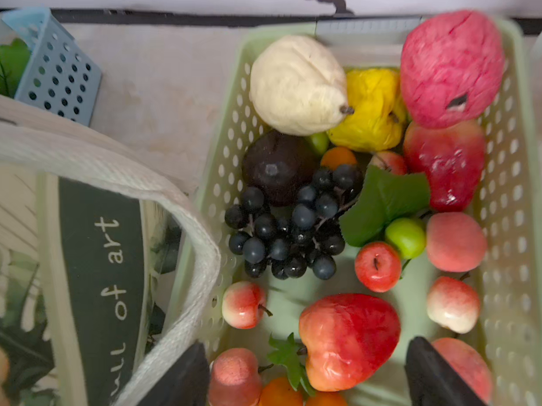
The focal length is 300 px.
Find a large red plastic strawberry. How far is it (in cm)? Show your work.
Location: (346, 337)
Edges: (290, 383), (386, 301)
Apparent size = √((386 − 290)² + (383 − 301)²) = 126 px
Actual size ≈ 8.3 cm
Depth = focal length × actual size ÷ apparent size = 300 × 8.3 ÷ 126 = 19.8 cm
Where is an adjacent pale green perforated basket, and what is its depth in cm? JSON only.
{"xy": [504, 210], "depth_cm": 19.2}
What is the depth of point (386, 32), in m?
0.230
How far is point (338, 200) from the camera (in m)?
0.223
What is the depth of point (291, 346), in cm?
20.8
